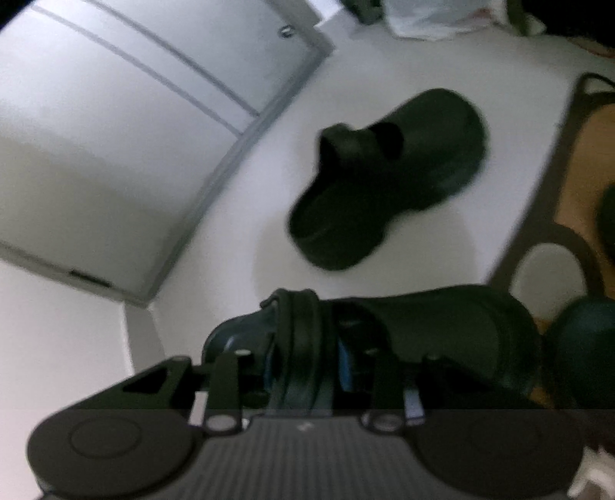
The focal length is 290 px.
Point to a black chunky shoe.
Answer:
[441,330]

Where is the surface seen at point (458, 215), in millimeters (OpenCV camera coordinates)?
(151, -55, 256)

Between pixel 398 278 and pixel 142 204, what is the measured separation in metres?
0.490

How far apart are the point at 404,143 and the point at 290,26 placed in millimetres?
452

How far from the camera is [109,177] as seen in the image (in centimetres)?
42.1

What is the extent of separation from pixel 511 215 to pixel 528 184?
42 mm

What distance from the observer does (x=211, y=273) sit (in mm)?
474

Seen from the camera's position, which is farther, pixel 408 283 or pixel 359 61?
pixel 359 61

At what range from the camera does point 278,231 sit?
403 mm

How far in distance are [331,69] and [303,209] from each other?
14.73 inches

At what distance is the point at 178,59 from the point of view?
367mm

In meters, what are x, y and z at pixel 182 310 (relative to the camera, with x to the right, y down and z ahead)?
(-0.235, 0.074, 0.499)

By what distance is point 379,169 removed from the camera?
23.1cm

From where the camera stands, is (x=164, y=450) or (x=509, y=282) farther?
(x=509, y=282)

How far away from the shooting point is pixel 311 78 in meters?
0.501

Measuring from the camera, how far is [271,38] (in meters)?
0.427

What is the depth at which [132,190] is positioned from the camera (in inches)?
18.17

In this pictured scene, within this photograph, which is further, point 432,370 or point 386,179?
point 386,179
